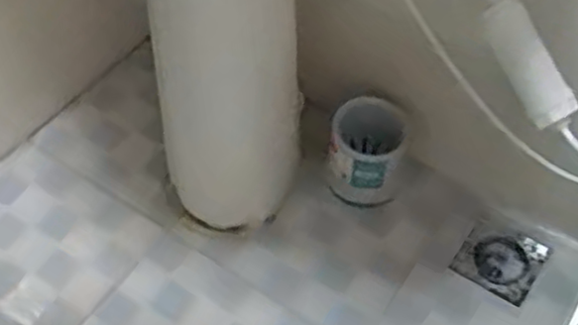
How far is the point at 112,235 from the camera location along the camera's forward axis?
3.125ft

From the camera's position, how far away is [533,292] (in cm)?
95.9

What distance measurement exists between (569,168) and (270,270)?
0.401 metres

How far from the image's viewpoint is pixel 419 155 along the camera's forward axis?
104.2 cm

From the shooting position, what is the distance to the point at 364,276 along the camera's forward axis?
0.932 metres

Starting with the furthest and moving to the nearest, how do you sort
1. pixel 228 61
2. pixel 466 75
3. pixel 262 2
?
pixel 228 61
pixel 262 2
pixel 466 75

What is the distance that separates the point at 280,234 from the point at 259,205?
0.313 ft

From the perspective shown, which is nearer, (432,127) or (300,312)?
(300,312)

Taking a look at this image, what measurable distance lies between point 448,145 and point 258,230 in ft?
0.992

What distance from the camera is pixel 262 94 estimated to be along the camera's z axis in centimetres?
97.3

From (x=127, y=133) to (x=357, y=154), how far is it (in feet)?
1.195

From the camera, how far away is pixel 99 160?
3.385ft

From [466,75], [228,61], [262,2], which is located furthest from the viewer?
[228,61]

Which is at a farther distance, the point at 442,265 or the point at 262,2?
the point at 442,265

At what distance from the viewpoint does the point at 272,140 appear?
100.8cm

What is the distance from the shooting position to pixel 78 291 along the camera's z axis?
0.896 m

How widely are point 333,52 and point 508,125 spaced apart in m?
0.285

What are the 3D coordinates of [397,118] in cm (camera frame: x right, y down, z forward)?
(14.3, -5.8, 91.5)

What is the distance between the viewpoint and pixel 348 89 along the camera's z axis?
40.57 inches

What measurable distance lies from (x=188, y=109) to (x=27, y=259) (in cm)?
30.3

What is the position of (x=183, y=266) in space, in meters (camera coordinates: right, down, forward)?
(-0.139, 0.138, 0.917)

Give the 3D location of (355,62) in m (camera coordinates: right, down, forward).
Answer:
(0.093, -0.140, 0.975)

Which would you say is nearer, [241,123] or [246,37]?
[246,37]
